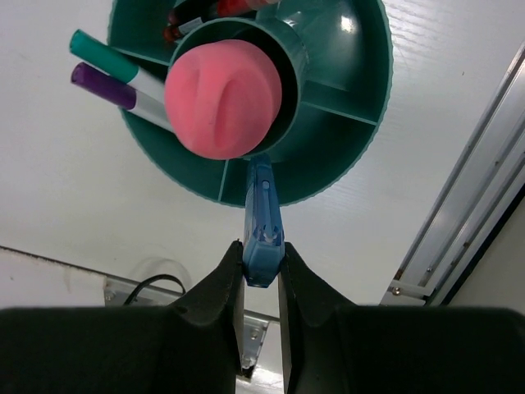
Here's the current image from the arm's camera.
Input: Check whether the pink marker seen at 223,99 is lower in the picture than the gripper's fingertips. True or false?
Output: false
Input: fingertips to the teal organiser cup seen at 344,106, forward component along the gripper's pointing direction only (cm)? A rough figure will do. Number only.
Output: 8
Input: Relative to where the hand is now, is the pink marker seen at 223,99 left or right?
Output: left
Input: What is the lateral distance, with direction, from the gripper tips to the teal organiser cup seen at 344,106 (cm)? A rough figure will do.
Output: right by 5
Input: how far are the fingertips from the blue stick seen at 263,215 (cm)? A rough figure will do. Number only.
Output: 3
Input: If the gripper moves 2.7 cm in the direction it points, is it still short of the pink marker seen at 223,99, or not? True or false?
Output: false
